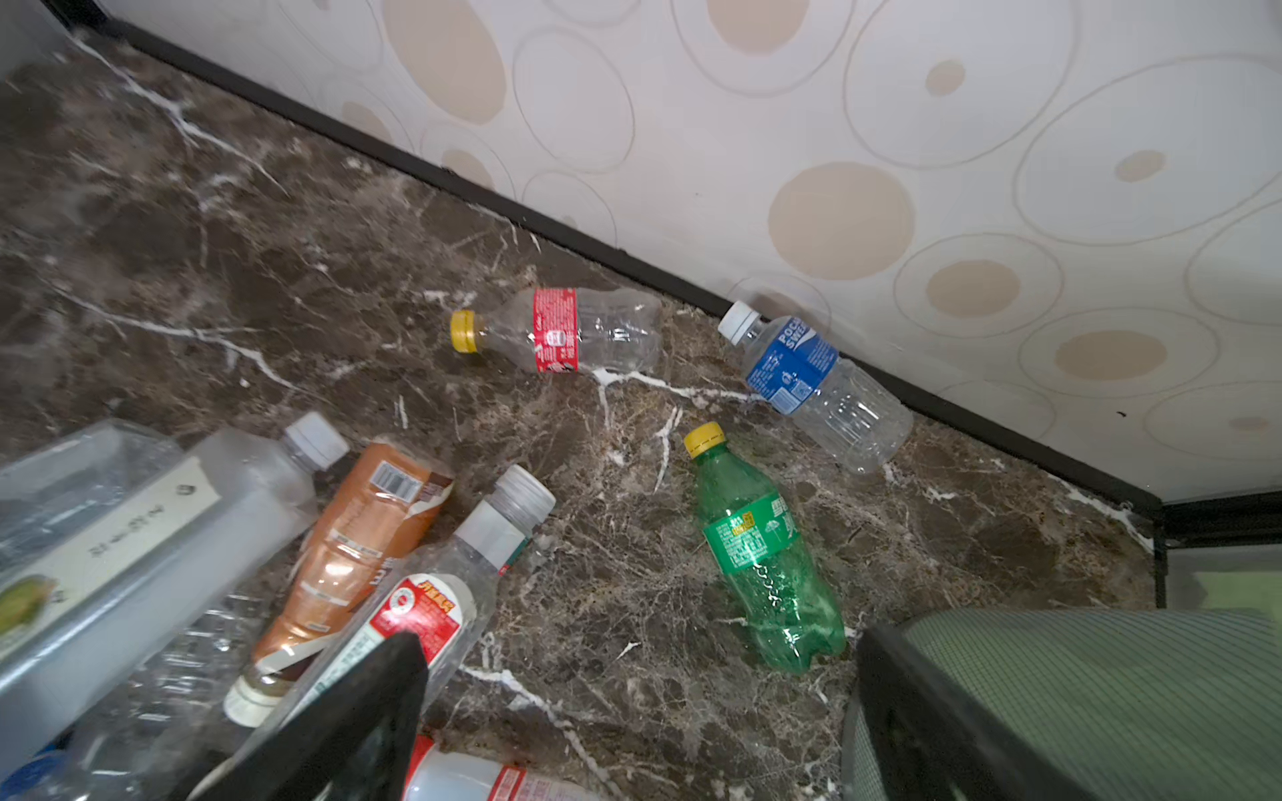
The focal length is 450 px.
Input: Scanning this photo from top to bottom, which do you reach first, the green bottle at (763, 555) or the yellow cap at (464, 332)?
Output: the yellow cap
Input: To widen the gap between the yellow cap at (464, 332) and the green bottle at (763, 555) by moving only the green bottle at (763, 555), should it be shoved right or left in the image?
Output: right
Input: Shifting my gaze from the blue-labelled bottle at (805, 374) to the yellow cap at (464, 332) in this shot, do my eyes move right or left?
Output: left
